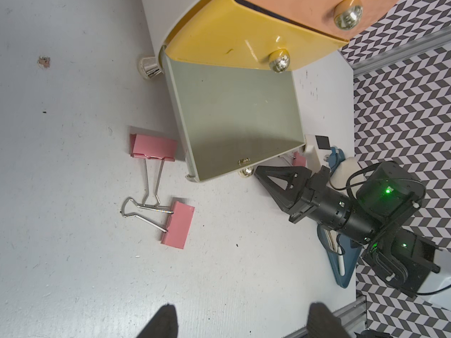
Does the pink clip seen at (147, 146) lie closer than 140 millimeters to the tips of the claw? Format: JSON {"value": false}
